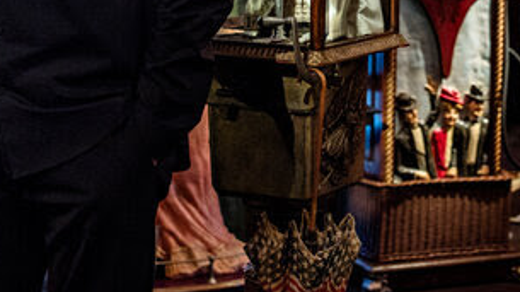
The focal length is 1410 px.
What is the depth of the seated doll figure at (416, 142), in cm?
534.0
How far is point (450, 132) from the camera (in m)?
5.398
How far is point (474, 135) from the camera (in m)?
5.438
